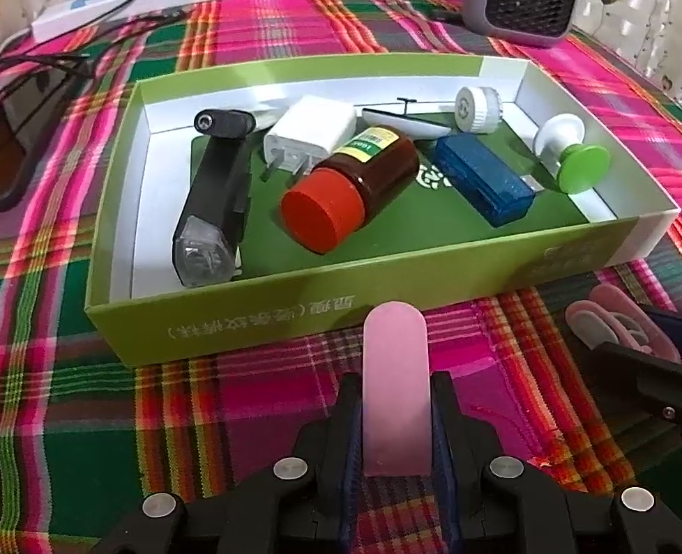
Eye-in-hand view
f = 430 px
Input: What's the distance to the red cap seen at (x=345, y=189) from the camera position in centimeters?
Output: 14.9 centimetres
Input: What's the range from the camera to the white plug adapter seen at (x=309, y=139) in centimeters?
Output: 18.2 centimetres
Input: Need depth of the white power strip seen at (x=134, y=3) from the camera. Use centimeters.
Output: 35.8 centimetres
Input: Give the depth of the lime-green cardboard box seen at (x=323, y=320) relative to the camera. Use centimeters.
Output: 13.8 centimetres
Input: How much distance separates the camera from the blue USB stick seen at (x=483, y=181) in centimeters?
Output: 17.8 centimetres
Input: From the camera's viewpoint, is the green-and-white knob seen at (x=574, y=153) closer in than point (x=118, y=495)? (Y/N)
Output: N
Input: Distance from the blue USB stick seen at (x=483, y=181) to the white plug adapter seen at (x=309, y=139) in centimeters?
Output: 7.9 centimetres
